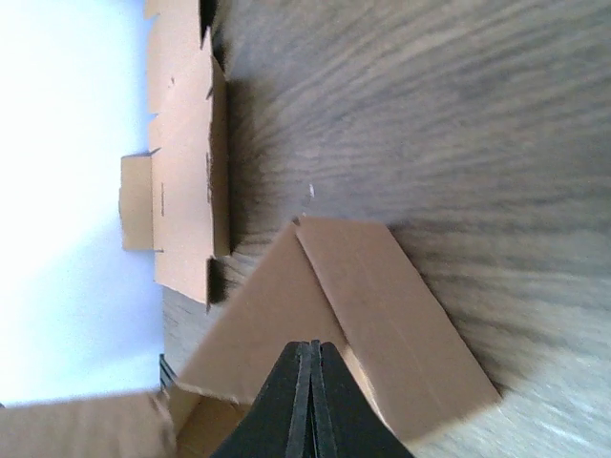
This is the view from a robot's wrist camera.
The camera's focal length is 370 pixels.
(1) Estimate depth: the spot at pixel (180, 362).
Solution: 578mm
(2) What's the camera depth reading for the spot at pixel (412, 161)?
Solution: 175mm
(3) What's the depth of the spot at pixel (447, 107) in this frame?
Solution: 158mm
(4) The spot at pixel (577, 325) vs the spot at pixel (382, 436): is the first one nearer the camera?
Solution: nope
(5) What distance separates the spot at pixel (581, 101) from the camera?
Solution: 116mm
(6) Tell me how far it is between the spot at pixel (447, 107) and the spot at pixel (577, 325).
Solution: 96mm
